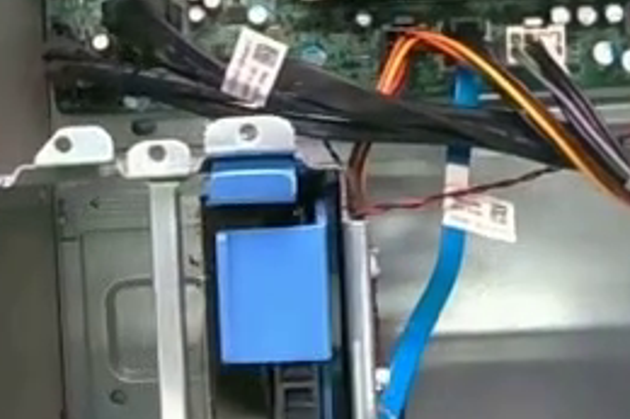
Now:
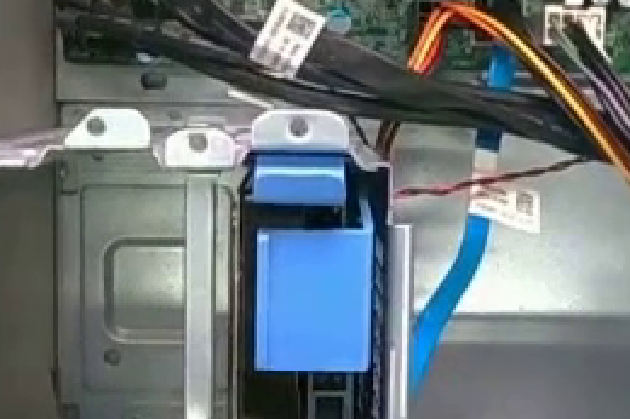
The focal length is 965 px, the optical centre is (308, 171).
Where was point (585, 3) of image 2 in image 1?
[544, 22]
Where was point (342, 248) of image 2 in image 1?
[297, 242]
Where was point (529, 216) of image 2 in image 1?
[503, 226]
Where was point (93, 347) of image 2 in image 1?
[100, 388]
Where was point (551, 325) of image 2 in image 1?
[544, 340]
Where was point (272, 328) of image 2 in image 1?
[235, 321]
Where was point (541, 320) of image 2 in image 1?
[535, 336]
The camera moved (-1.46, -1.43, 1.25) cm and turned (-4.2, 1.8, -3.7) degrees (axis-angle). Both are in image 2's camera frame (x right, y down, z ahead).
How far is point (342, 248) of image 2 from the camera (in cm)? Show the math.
Match in image 1: (297, 242)
Lens distortion: small
Corrected for the turn = (297, 242) rotated by (4.2, -1.8, 3.7) degrees = (264, 169)
Parallax in y = 169 - 248 = -79 px
Pixels from centre = 169 - 171 = -2 px
Depth = (focal length * move down - pixels from centre * move ahead) / parallax = (965 * (-1.43) - (-2) * 1.25) / (-79) = (-1379.95 - (-2.5)) / (-79) = -1377.45 / (-79) = 17.4 cm
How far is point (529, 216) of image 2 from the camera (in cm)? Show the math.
Match in image 1: (503, 226)
Lens distortion: small
Corrected for the turn = (503, 226) rotated by (4.2, -1.8, 3.7) degrees = (470, 167)
Parallax in x = 470 - 529 = -59 px
Pixels from centre = 470 - 308 = 162 px
Depth = (focal length * move right - pixels from centre * move ahead) / parallax = (965 * (-1.46) - 162 * 1.25) / (-59) = (-1408.9 - 202.5) / (-59) = -1611.4 / (-59) = 27.3 cm
